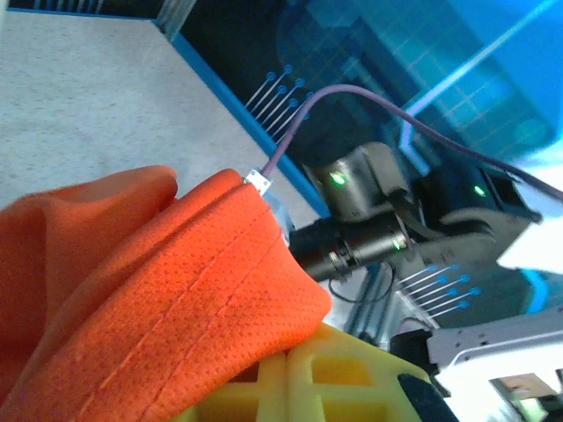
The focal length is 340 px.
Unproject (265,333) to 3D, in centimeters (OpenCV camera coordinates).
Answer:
(-0.3, 2.4, 6.6)

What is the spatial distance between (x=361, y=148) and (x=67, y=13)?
1.959 feet

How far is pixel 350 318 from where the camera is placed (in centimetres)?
61.4

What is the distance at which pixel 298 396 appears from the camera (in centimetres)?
5.6

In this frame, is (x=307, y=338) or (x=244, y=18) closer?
(x=307, y=338)

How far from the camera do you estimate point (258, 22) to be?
694 millimetres

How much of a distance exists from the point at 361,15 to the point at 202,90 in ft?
1.095

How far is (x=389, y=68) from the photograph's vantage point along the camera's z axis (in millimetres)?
618

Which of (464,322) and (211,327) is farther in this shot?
(464,322)

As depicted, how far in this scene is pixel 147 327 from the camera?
5.8 cm

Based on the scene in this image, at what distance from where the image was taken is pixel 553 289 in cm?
64.8

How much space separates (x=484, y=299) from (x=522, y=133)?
350 mm

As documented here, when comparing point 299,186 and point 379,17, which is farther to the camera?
point 299,186

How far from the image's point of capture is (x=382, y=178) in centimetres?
25.9

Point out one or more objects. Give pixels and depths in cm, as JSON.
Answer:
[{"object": "t-shirt", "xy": [176, 299], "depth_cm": 6.3}]

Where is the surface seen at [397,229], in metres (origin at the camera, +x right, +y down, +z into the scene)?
(0.093, 0.016, 0.276)

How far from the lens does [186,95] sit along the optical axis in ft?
2.133

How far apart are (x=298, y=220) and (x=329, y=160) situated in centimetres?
41.8
